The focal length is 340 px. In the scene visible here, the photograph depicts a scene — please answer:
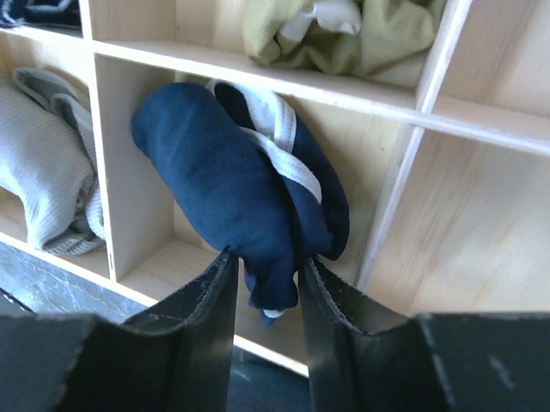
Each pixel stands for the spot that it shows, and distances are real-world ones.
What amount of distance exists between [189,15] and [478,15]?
109 millimetres

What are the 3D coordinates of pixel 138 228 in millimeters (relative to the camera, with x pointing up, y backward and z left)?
(-11, -166, 67)

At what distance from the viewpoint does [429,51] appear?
0.108 meters

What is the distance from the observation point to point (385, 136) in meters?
0.135

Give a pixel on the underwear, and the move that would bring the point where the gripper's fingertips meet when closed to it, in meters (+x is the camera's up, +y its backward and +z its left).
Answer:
[232,180], offset (0.030, 0.024, 0.013)

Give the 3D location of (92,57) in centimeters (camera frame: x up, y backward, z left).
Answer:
(5.2, -11.5, 6.2)

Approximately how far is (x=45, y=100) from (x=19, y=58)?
0.031 meters

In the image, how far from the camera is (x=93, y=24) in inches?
4.35

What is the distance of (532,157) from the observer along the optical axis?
120 millimetres

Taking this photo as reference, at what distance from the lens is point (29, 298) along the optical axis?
0.307 meters

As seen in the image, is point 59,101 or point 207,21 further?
point 59,101

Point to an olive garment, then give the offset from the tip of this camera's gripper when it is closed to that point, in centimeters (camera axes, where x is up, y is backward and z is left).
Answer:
(343,37), offset (8.0, 3.3, -2.6)

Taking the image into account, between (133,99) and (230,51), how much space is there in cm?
4.5

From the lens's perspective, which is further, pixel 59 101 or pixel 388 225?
pixel 59 101

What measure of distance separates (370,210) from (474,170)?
4.3cm

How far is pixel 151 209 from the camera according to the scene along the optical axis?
17.0cm

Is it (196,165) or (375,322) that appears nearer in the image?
(375,322)

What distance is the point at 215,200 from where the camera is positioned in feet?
0.411

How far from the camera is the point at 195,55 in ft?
0.378
